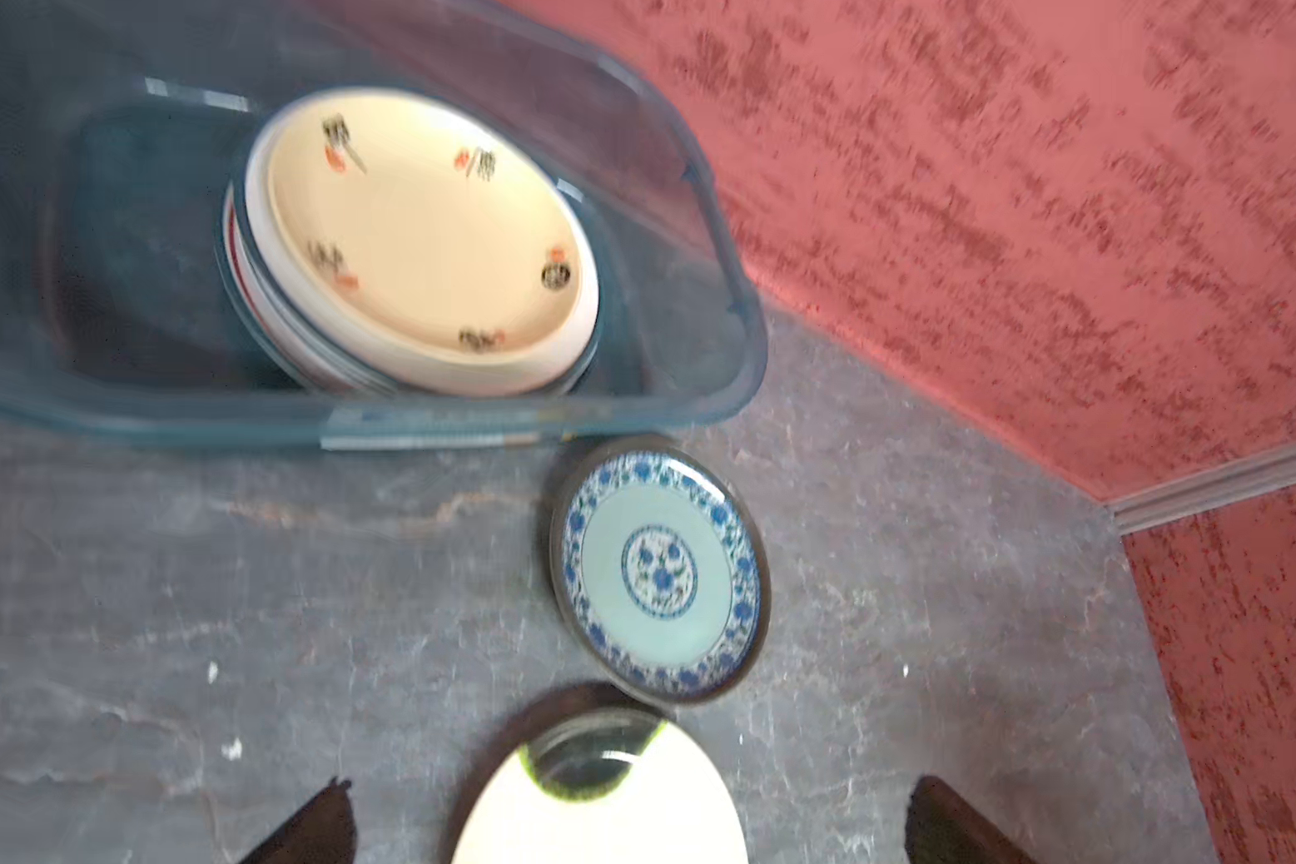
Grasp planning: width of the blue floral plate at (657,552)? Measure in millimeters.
149 millimeters, roughly.
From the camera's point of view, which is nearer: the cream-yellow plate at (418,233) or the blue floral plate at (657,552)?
I'd say the cream-yellow plate.
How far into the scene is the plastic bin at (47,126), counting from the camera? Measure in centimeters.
Depth: 25.7 centimeters.
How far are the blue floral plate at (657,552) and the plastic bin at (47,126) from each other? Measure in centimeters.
It comes to 35.3 centimeters.
